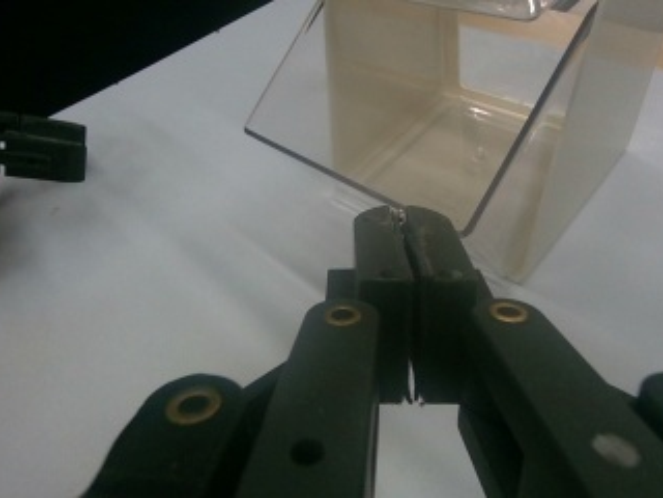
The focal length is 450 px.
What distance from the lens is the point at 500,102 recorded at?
0.312 meters

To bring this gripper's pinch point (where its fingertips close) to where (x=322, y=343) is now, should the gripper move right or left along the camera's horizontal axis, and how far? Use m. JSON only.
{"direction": "left", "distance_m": 0.019}

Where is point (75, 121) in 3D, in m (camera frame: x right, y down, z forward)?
(-0.235, -0.118, 0.432)

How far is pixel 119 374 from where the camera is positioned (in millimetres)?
236

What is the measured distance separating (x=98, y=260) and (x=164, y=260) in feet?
0.155

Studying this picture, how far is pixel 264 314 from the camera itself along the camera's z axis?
243 mm

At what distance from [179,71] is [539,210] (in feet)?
1.308

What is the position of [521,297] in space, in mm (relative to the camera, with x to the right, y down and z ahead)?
(94, 24, 216)

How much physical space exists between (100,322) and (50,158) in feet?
0.344

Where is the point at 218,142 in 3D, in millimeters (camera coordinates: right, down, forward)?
(-88, -84, 364)

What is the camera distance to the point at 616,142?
0.240 metres

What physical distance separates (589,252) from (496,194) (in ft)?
0.359

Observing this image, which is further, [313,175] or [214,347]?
[313,175]

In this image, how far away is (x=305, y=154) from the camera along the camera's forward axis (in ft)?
0.657

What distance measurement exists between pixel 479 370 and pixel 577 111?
14.6 cm

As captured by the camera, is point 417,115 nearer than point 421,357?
No

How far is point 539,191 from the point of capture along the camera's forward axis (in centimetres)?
18.7

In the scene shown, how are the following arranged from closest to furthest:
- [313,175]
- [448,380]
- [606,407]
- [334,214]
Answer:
[606,407] < [448,380] < [334,214] < [313,175]

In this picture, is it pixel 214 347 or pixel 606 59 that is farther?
pixel 214 347

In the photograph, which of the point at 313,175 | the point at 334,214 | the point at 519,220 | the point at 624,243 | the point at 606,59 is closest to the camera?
the point at 606,59

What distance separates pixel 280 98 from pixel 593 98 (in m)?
0.144

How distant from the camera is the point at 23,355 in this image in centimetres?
25.7

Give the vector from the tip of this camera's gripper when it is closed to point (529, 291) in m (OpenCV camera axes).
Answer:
(0.081, 0.015, 0.106)

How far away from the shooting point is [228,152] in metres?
0.351

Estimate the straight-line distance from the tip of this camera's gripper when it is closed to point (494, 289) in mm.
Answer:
129

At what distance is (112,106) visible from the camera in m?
0.438

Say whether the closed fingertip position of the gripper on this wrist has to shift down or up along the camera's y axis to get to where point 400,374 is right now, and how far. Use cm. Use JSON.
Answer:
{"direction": "down", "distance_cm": 1.7}
